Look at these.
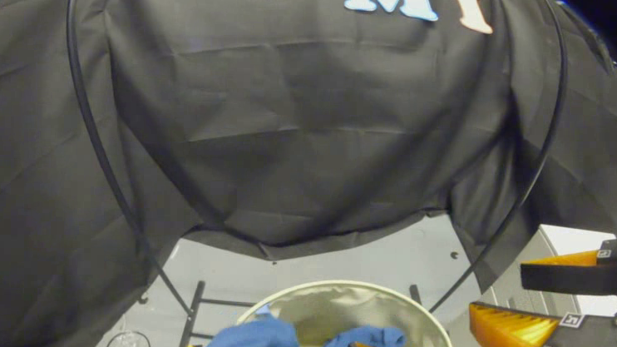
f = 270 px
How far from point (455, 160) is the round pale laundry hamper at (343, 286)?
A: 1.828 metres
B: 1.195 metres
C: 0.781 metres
C: 0.781 metres
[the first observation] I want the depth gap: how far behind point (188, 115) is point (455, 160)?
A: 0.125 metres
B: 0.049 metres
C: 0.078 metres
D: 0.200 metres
A: 0.125 metres
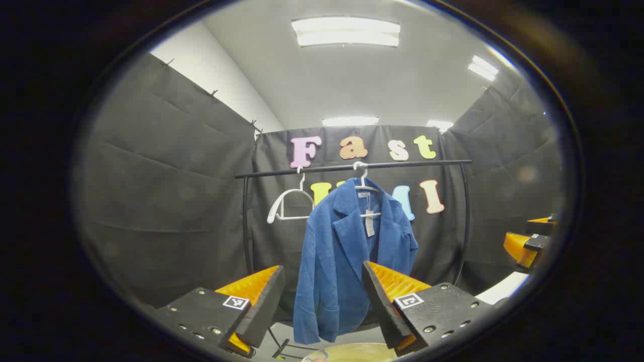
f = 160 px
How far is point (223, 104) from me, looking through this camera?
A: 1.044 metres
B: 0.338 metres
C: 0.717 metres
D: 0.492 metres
A: 1.044 metres
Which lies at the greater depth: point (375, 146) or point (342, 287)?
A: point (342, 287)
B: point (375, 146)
B: point (375, 146)
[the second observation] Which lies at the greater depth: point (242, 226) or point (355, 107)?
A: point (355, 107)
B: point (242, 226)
A: point (355, 107)
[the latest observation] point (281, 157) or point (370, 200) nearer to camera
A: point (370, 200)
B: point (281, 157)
A: point (370, 200)
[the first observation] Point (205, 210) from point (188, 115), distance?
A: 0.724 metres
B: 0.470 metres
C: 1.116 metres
B: 0.470 metres
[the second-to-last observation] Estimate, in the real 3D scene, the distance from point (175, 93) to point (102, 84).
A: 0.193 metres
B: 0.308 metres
B: 0.308 metres
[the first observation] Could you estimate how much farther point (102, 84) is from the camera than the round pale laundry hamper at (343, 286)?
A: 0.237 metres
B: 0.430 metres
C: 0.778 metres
A: 0.237 metres
